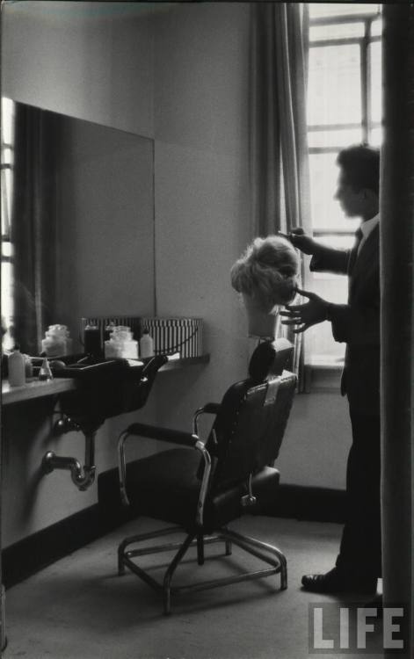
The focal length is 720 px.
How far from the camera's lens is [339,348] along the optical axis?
3555 mm

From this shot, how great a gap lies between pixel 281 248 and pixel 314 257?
0.65ft

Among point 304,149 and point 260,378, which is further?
point 304,149

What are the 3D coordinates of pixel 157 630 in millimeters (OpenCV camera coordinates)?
(-167, 1019, 2436)

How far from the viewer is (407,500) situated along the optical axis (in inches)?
54.9

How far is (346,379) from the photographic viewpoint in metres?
2.66

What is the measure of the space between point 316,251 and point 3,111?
1.36m

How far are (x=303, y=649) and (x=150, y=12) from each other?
2994 millimetres

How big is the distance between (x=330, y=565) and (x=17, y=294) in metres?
1.71

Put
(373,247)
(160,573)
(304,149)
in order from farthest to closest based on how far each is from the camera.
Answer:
(304,149) → (160,573) → (373,247)

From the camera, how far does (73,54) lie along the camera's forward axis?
3182 millimetres

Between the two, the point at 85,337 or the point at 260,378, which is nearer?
the point at 260,378

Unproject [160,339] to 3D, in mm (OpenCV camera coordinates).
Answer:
(-232, 50, 3590)

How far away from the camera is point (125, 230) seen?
368cm

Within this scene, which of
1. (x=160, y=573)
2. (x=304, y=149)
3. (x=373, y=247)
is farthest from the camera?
(x=304, y=149)

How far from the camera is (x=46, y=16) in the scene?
9.72ft

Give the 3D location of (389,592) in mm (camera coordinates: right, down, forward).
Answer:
(360, 519, 1418)

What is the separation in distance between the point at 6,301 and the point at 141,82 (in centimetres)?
151

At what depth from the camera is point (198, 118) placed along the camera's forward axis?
3684 millimetres

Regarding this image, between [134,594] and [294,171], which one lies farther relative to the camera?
[294,171]

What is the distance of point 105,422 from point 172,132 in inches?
60.3

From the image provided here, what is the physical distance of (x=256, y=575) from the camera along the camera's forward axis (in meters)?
2.82

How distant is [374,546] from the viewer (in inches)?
105
